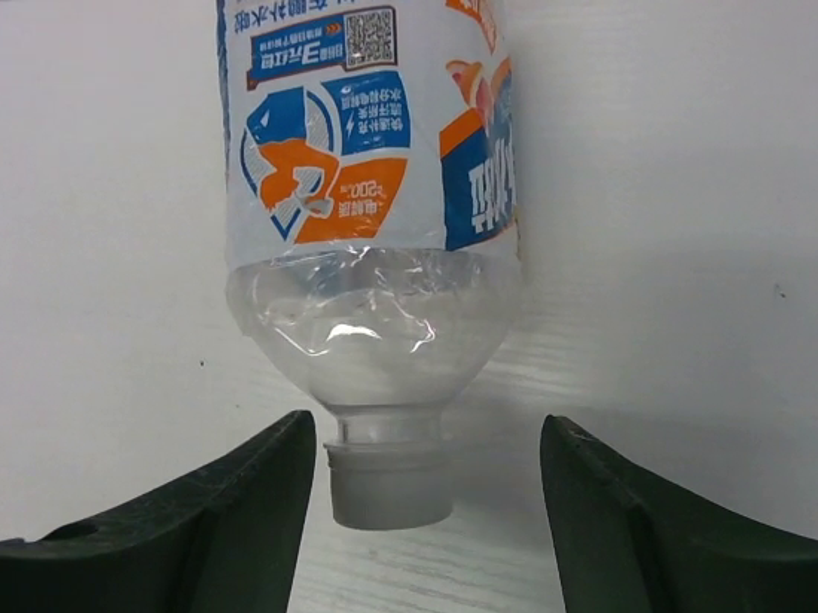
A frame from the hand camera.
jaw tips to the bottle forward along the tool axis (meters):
0.006
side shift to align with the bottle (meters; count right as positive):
-0.010
